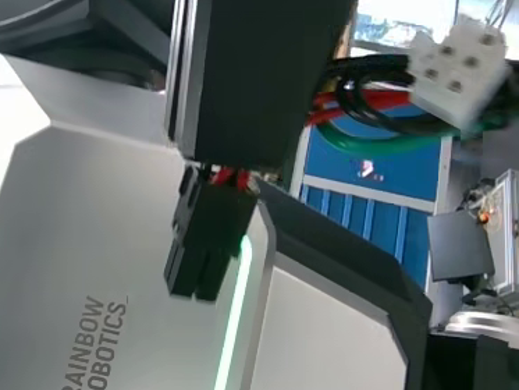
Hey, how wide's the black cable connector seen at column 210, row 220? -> 0.5 inches
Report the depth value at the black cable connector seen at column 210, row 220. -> 4.1 inches
